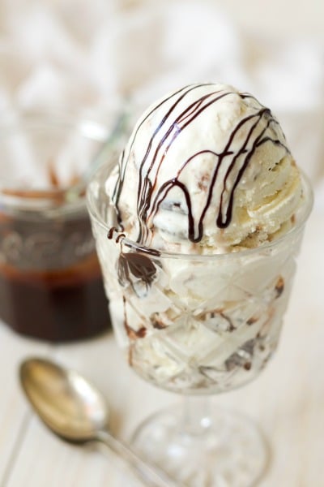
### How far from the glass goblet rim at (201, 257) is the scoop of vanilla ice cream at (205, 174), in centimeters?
2.7 cm

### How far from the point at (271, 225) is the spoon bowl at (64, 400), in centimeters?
14.8 cm

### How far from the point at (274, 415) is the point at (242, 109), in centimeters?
16.2 cm

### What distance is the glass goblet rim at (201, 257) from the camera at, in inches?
13.2 in

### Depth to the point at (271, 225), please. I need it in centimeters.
34.4 cm

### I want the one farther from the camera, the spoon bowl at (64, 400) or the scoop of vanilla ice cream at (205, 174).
The spoon bowl

